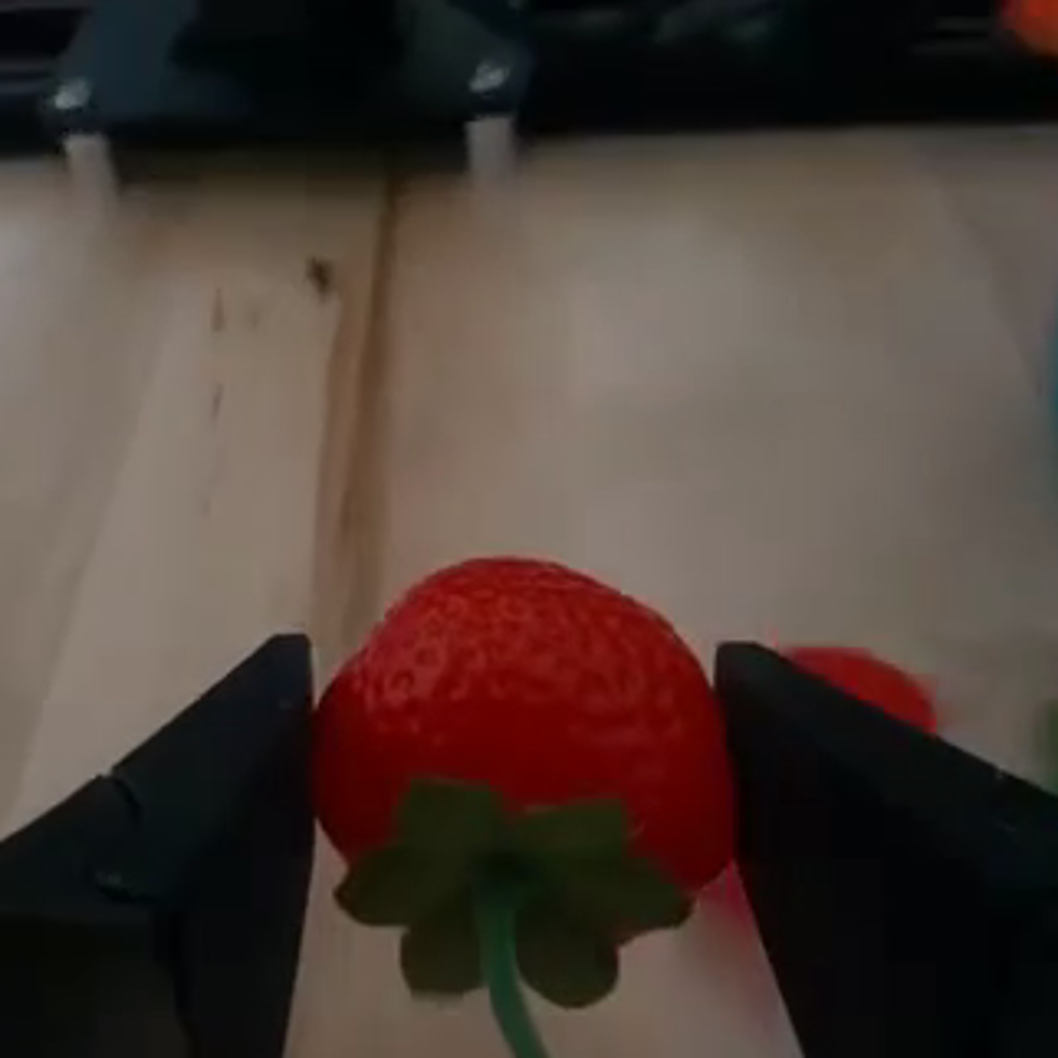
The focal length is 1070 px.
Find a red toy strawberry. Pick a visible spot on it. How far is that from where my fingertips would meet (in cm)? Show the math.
Where the fingertips would meet: pixel (516, 698), depth ≈ 11.0 cm
Red toy strawberry: pixel (524, 770), depth ≈ 9.1 cm
Forward = object depth - fingertip depth = 9.1 - 11.0 = -1.9 cm
Right of the fingertips ≈ -0.1 cm
Down from the fingertips ≈ 0.3 cm
Total distance = sqrt(forward^2 + right^2 + down^2) = sqrt((-1.9)^2 + (-0.1)^2 + 0.3^2) = 1.9 cm
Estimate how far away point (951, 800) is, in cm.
7.0
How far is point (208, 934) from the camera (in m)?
0.07
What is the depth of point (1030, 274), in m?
0.24
